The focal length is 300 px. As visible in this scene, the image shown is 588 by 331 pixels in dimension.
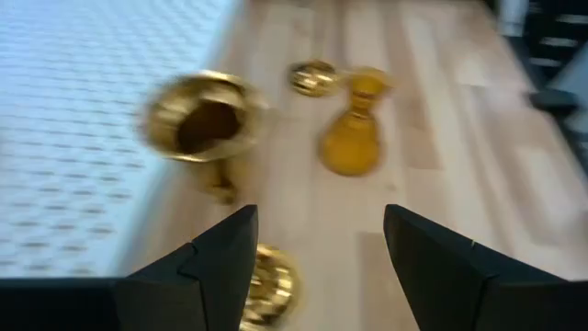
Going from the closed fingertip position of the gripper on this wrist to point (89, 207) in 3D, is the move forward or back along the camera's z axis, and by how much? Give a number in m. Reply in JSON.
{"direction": "forward", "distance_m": 0.021}

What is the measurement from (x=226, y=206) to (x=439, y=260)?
249mm

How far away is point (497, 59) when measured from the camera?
1.460 feet

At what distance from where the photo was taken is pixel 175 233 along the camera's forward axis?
280 mm

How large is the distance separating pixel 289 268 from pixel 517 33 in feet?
1.754

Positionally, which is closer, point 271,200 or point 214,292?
point 214,292

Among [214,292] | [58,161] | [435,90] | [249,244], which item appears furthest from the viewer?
[435,90]

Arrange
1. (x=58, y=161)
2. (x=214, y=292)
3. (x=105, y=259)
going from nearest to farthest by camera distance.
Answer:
(x=214, y=292) → (x=105, y=259) → (x=58, y=161)

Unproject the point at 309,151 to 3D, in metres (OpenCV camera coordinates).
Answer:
(0.015, -0.020, 0.339)

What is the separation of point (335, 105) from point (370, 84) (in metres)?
0.128

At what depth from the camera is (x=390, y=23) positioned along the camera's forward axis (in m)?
0.503

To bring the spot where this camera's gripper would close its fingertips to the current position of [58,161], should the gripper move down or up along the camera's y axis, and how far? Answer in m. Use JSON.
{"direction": "up", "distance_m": 0.023}

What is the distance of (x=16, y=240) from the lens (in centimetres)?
12.1

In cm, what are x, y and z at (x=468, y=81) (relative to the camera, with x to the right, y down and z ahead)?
(24.1, -12.2, 41.4)

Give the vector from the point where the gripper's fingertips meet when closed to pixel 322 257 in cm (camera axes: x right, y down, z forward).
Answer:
(1.3, 6.0, 15.6)

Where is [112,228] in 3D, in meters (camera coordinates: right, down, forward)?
(-0.078, 0.025, 0.125)

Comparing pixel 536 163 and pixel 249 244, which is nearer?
pixel 249 244

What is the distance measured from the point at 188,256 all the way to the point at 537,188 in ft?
1.202

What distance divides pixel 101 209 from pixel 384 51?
1.440ft

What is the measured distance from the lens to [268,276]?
0.239 meters

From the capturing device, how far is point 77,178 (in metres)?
0.140

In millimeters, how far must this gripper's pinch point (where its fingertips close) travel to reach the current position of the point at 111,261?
85

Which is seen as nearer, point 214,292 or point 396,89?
point 214,292

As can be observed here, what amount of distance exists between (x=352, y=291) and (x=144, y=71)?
226 mm

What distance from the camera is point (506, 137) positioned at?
35.1cm

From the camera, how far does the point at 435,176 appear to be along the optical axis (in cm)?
31.7

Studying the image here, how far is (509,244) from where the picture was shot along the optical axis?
27.1 centimetres
